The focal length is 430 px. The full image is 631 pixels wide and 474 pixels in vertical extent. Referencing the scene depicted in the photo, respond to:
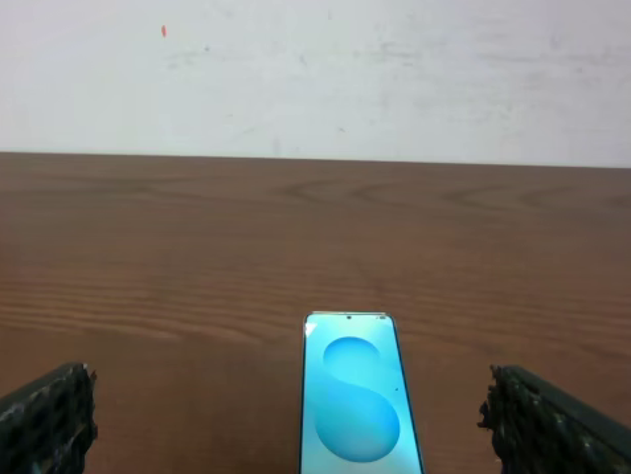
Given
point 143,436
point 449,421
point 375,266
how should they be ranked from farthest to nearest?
1. point 375,266
2. point 449,421
3. point 143,436

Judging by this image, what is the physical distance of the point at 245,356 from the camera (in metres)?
0.313

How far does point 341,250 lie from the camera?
432 millimetres

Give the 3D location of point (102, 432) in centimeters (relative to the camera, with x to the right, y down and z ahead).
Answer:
(-13.2, 12.1, 25.7)

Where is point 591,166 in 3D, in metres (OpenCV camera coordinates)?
(0.392, -0.100, 0.631)

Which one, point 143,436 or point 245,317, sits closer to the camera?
point 143,436

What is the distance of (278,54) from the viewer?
0.548 metres

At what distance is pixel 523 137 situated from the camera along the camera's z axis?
23.94 inches

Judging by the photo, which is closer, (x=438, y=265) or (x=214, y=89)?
(x=438, y=265)

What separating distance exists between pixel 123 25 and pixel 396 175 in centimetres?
40.1

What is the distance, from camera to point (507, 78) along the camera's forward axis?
1.857ft

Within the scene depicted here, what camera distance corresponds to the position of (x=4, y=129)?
599 millimetres

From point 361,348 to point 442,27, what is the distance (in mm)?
420

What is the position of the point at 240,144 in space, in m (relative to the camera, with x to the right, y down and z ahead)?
(-0.109, -0.132, 0.613)

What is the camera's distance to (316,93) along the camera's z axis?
1.887ft

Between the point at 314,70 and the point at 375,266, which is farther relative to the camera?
the point at 314,70

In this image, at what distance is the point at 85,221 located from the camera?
0.462 m

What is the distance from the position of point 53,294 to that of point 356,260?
275mm

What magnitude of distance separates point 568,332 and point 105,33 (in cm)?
60.5

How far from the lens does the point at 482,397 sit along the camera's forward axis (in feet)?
0.961

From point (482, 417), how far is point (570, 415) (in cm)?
23.3

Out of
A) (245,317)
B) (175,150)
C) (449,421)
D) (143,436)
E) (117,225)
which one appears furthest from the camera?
(175,150)

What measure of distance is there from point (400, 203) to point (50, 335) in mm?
384
